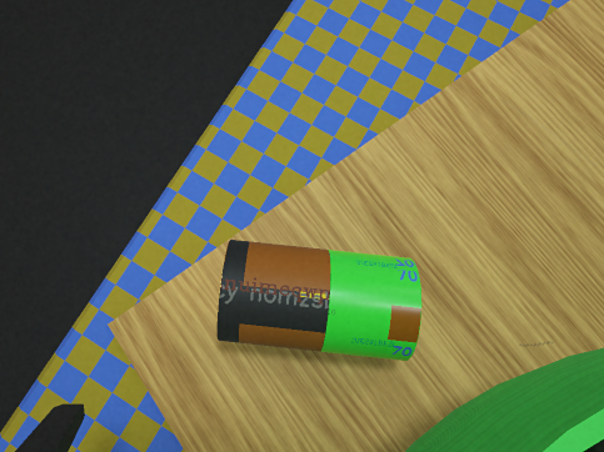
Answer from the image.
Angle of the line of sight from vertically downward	12 degrees
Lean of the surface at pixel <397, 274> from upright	55 degrees
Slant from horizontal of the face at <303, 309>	16 degrees
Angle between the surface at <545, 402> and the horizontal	88 degrees
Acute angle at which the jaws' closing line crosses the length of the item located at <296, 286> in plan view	6 degrees
